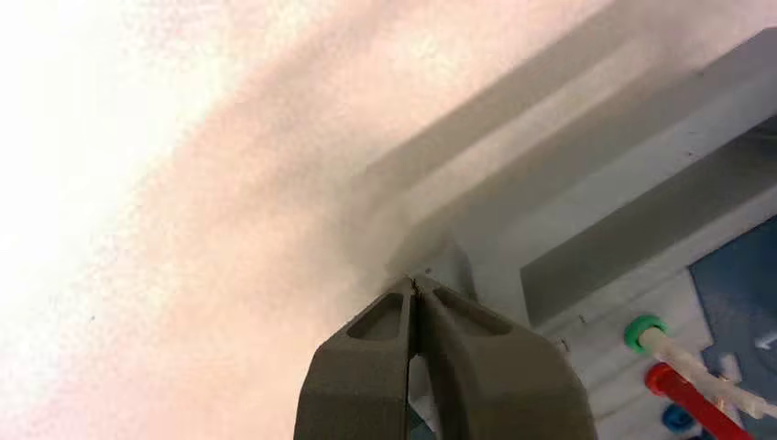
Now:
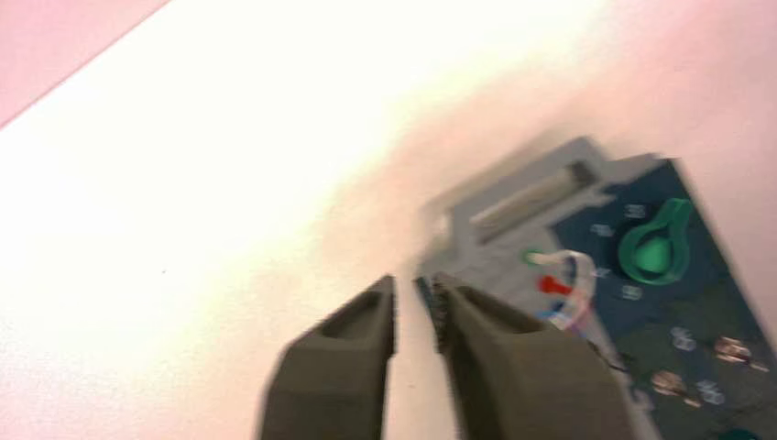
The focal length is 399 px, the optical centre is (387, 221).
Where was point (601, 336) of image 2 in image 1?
out of view
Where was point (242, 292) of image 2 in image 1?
out of view
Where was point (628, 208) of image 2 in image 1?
out of view
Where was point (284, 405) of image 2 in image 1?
on the gripper
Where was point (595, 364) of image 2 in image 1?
on the gripper
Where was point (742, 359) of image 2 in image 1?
out of view
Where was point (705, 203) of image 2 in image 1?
out of view
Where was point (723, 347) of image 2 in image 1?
out of view
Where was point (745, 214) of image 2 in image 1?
out of view
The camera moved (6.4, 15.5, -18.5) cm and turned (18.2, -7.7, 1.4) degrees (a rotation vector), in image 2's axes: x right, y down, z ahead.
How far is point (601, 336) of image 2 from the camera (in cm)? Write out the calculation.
Same point in image 1: out of view, so can't triangulate
Depth ≈ 30.6 cm
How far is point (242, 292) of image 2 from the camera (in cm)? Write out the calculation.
Same point in image 1: out of view, so can't triangulate
Depth ≈ 38.5 cm
